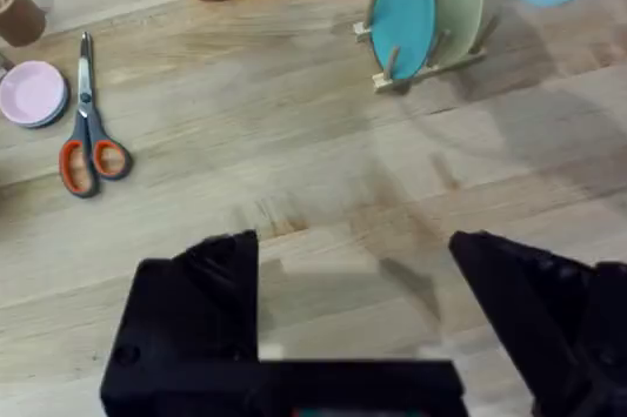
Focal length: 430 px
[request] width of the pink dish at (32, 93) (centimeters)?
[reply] 7.9cm.
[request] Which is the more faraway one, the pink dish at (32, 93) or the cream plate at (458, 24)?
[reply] The pink dish.
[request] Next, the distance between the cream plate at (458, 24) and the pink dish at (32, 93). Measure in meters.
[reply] 0.471m.
